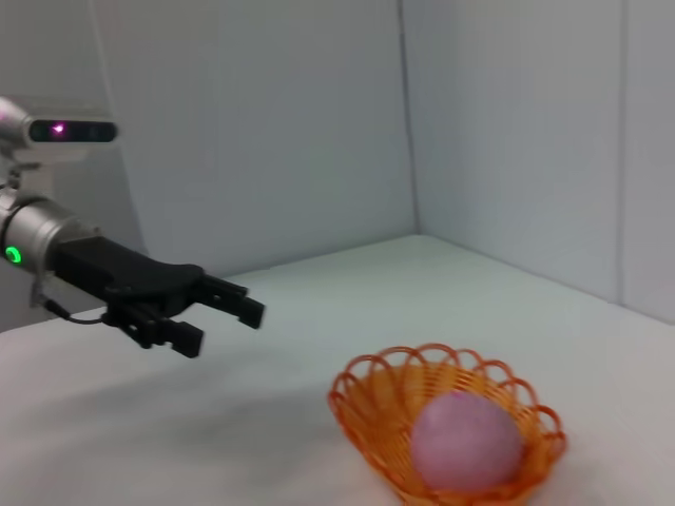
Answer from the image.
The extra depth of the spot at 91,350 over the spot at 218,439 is 20.1 cm.
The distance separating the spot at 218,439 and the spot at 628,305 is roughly 40.6 cm.
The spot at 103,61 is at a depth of 77.9 cm.
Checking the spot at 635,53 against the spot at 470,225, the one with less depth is the spot at 635,53.
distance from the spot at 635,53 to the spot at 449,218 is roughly 38.1 cm
